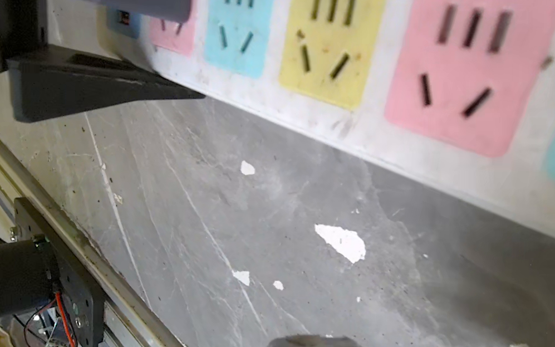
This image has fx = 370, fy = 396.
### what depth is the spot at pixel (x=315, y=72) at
Around 12.2 centimeters.

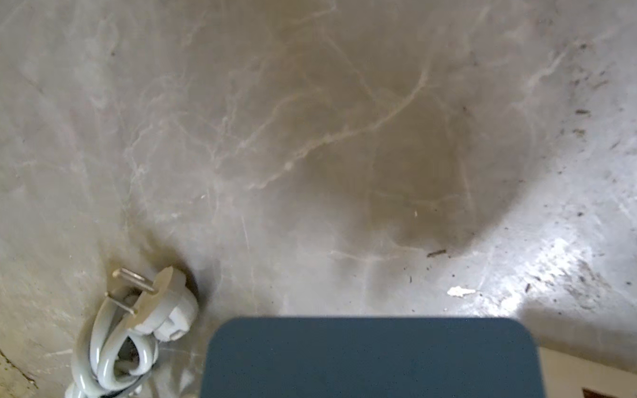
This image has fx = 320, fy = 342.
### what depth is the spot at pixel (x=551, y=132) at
Around 8.2 centimeters.

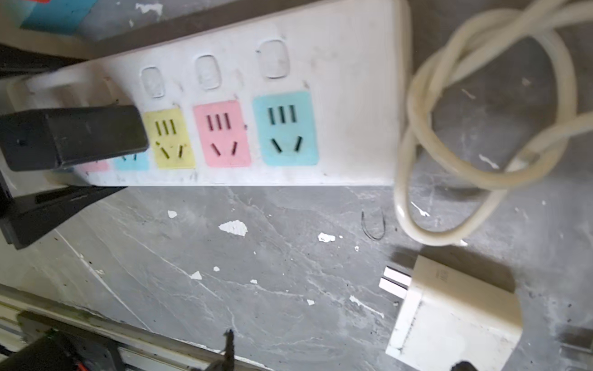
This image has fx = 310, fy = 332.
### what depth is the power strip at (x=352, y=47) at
Around 13.2 centimeters.

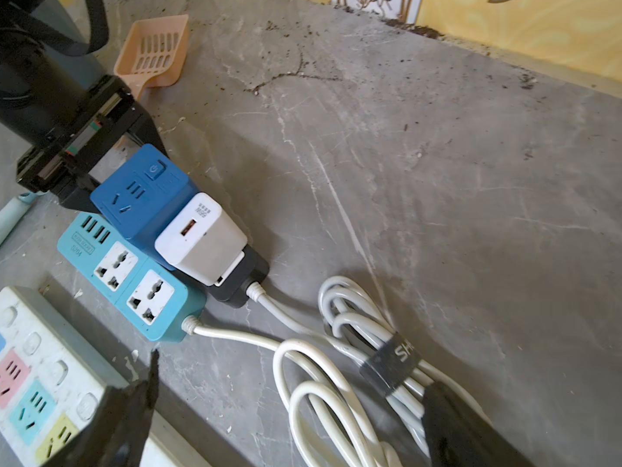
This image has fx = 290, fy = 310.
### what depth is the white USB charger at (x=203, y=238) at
Around 18.9 centimeters.

